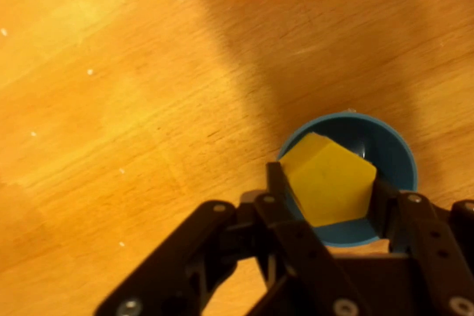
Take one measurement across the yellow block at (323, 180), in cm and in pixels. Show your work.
Physical size ≈ 3.9 cm
Edges: (292, 193), (369, 162)
Size in the image = √((369 − 292)² + (193 − 162)²) = 83 px
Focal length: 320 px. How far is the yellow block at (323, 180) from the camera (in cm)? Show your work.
Depth = focal length × physical size / size in the image = 320 × 3.9 / 83 = 15.0 cm
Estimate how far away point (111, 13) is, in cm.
27.0
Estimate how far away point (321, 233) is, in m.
0.191
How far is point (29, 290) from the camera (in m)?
0.347
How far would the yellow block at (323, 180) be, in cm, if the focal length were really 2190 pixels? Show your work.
Depth = focal length × physical size / size in the image = 2190 × 3.9 / 83 = 102.9 cm
